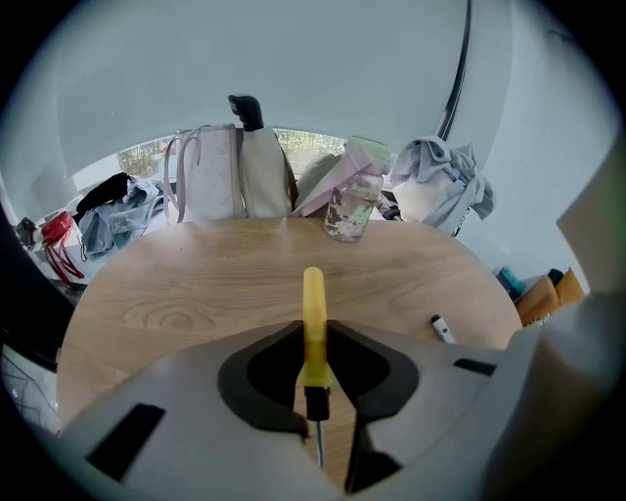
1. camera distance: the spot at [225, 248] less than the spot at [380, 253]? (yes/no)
Yes.
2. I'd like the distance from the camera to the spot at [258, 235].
Around 25.5 cm.
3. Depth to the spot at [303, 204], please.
Around 29.2 cm.
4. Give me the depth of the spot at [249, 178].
Around 26.0 cm.
